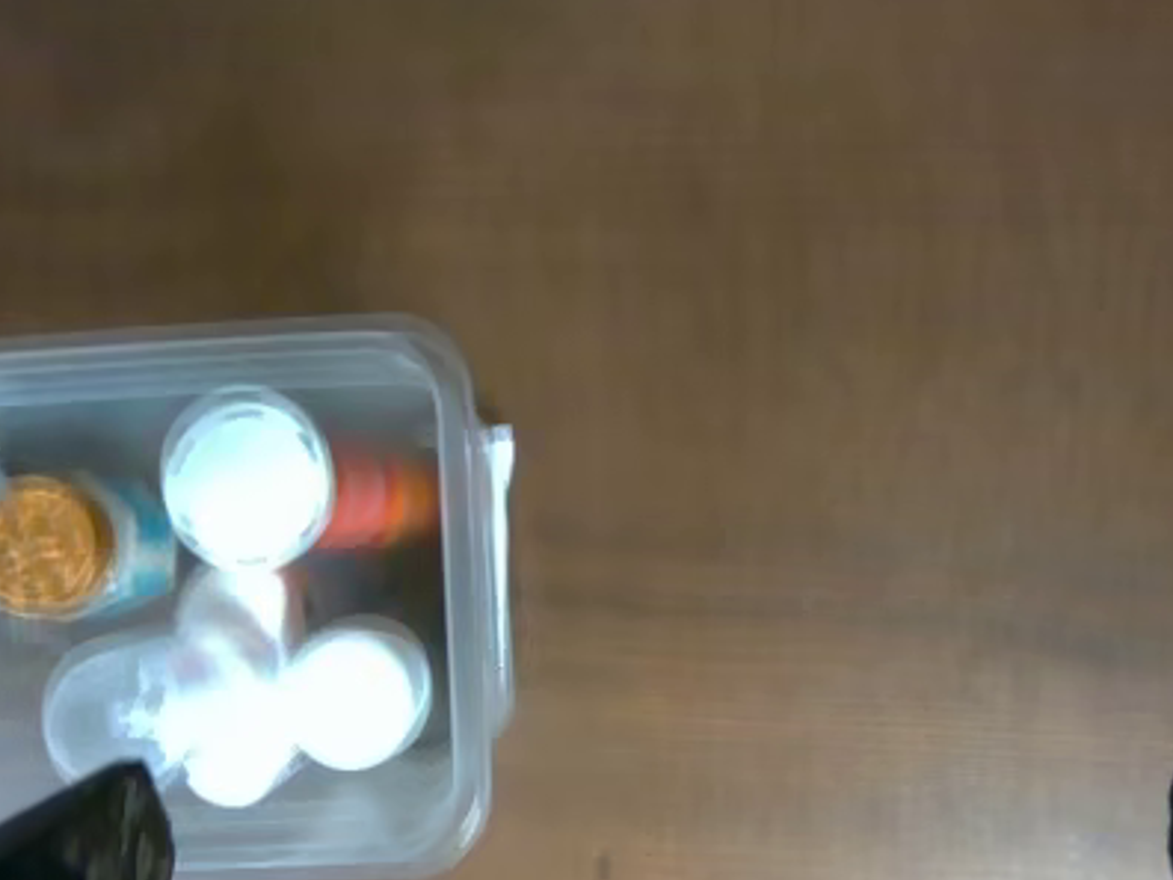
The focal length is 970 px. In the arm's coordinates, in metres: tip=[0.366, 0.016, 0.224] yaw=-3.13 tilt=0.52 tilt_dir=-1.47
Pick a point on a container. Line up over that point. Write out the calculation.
Container: pixel (63, 404)
Spot straight below the gripper: (669, 629)
Error right in the image: about -0.219 m
Error up in the image: about 0.079 m
Image right, in the arm's axes = (cos(yaw), sin(yaw)) = (cos(-3.13), sin(-3.13)) = (-1.000, -0.012)
Image up, in the arm's axes = (-sin(yaw), cos(yaw)) = (0.012, -1.000)
Move = error right * image right + error up * image up = -0.219 * (-1.000, -0.012) + 0.079 * (0.012, -1.000) = (0.220, -0.076) m
Target = tip + move = (0.366, 0.016) + (0.220, -0.076) = (0.586, -0.060) m
Distance to move = sqrt(0.220^2 + (-0.076)^2) = 0.233 m
Lined up before the move (within 0.02 m)? 0.233 >= 0.02, so no
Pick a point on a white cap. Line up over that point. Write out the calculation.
White cap: pixel (353, 685)
Spot straight below the gripper: (669, 629)
Error right in the image: about -0.069 m
Error up in the image: about -0.004 m
Image right, in the arm's axes = (cos(yaw), sin(yaw)) = (cos(-3.13), sin(-3.13)) = (-1.000, -0.012)
Image up, in the arm's axes = (-sin(yaw), cos(yaw)) = (0.012, -1.000)
Move = error right * image right + error up * image up = -0.069 * (-1.000, -0.012) + (-0.004) * (0.012, -1.000) = (0.069, 0.005) m
Target = tip + move = (0.366, 0.016) + (0.069, 0.005) = (0.435, 0.021) m
Distance to move = sqrt(0.069^2 + 0.005^2) = 0.069 m
Lined up before the move (within 0.02 m)? 0.069 >= 0.02, so no
